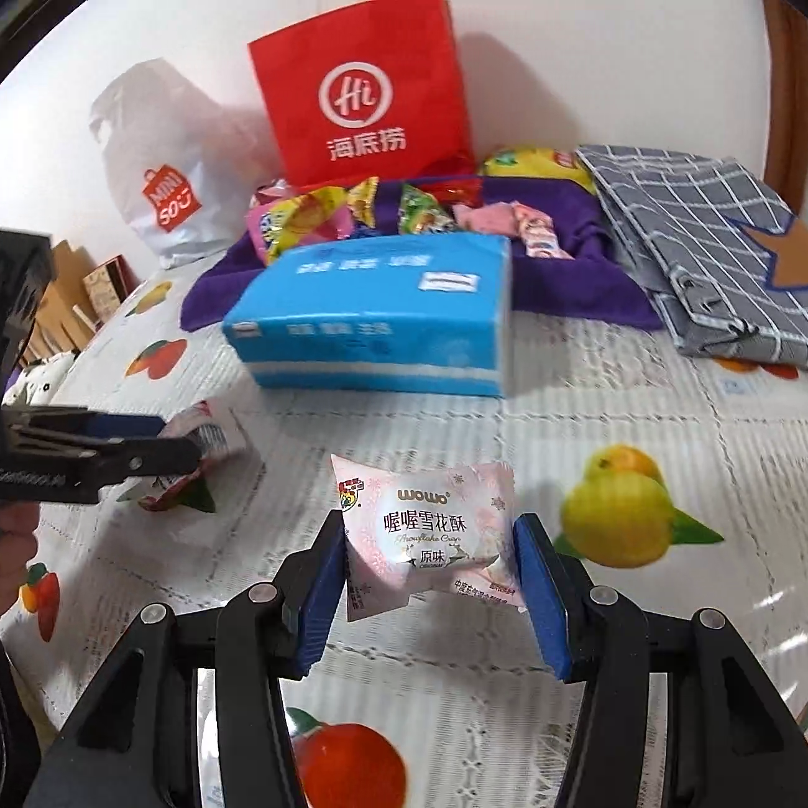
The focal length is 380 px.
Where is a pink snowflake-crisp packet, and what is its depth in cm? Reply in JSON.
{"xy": [426, 535], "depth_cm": 10.0}
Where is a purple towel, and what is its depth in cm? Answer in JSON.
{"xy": [563, 274], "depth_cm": 21.8}
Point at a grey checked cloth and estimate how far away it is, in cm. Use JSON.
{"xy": [725, 249], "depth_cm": 23.9}
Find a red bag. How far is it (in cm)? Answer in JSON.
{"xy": [364, 106], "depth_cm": 30.5}
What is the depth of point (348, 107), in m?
0.31
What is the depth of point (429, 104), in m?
0.30
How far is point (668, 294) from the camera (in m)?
0.22
